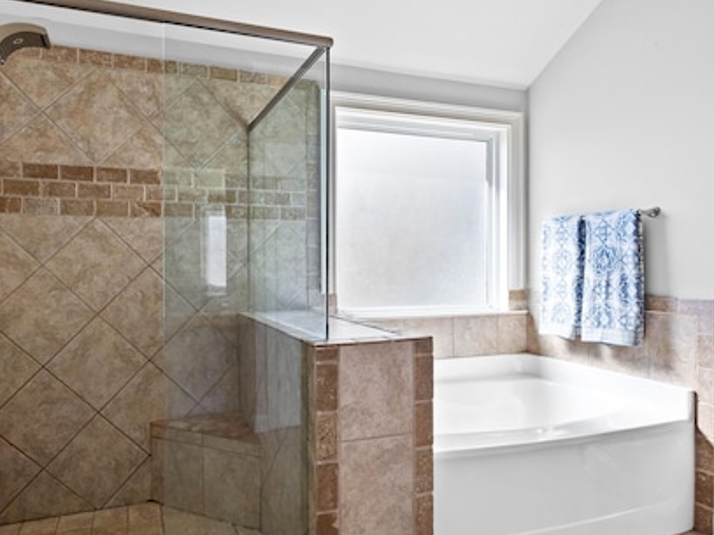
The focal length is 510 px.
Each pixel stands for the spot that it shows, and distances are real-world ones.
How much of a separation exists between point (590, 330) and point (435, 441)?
1.31 m

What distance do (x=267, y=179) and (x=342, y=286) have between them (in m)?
1.34

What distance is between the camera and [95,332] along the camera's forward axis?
7.24 ft

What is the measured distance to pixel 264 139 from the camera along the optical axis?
154 centimetres

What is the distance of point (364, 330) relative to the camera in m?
1.73

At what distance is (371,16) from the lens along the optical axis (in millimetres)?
2507

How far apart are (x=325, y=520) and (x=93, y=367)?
138cm

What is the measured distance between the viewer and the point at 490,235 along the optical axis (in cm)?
326

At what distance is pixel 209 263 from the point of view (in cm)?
147

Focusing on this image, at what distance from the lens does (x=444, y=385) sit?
2866mm

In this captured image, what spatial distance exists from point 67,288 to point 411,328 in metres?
1.76

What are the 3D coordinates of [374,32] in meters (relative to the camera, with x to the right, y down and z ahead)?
(0.07, -1.17, 2.59)

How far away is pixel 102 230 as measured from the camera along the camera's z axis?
2.22 m

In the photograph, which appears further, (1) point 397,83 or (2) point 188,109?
(1) point 397,83

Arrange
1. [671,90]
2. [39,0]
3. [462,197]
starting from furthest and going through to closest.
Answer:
[462,197] > [671,90] > [39,0]

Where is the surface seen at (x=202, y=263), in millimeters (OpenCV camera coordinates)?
(-461, -11, 1467)

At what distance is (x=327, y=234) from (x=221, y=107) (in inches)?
19.9

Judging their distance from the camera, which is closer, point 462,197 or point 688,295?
point 688,295

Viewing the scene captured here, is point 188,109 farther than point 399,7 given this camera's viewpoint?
No

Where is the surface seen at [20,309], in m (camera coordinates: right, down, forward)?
(-1.48, 0.18, 2.07)

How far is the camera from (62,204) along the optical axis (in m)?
2.14

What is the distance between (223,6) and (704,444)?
2789 millimetres

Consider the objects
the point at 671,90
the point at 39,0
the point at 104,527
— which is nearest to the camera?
the point at 39,0
